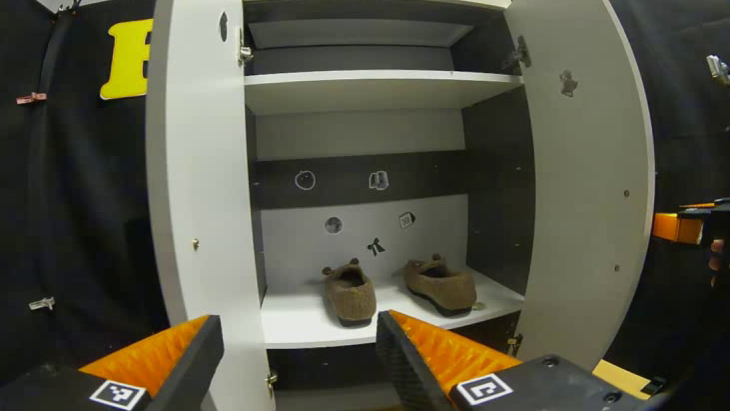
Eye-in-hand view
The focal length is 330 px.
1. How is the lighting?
The cabinet interior is lit well enough to see clearly, while the surroundings are dark.
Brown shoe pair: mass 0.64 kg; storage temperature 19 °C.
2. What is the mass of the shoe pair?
0.64 kg
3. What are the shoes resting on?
They are on a white shelf inside an open cabinet.
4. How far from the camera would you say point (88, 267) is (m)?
Around 0.663 meters.
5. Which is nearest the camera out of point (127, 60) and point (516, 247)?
Point (516, 247).
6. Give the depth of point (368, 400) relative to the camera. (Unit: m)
Around 0.530 meters.
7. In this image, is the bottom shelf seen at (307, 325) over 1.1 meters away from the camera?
No.
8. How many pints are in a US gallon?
8 pints
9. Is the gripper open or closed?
Open
